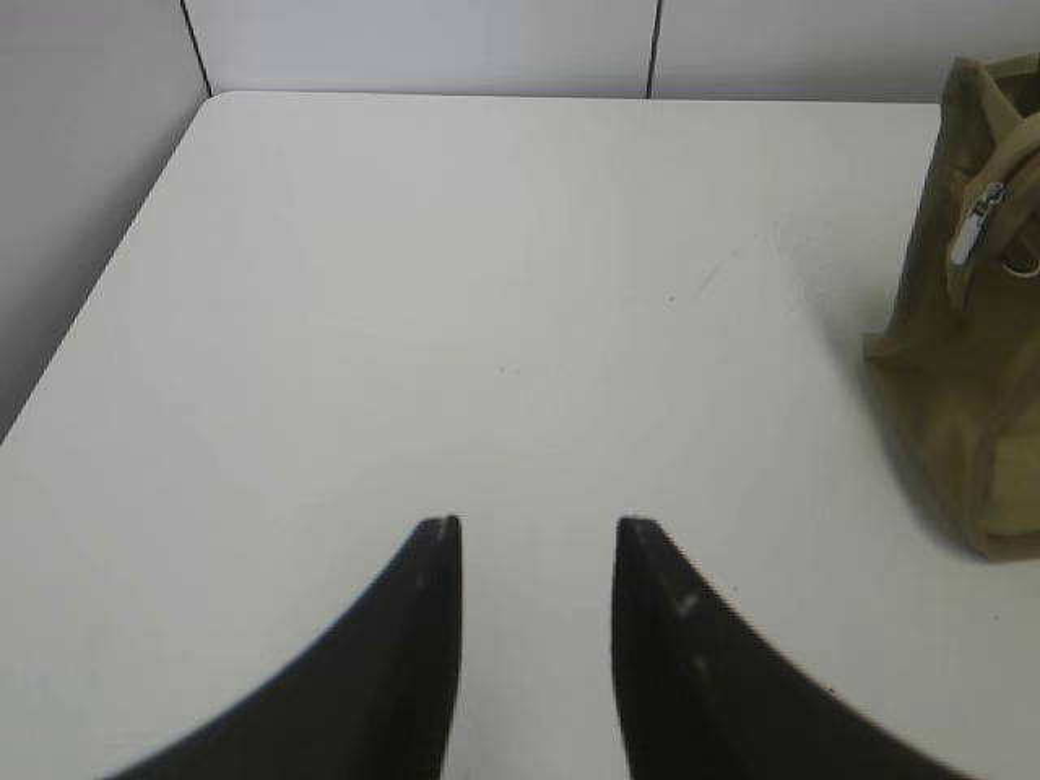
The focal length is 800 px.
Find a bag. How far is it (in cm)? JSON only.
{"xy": [954, 361], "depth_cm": 41.9}
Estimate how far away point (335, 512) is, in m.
0.41
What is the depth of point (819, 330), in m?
0.50
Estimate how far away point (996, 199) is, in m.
0.34
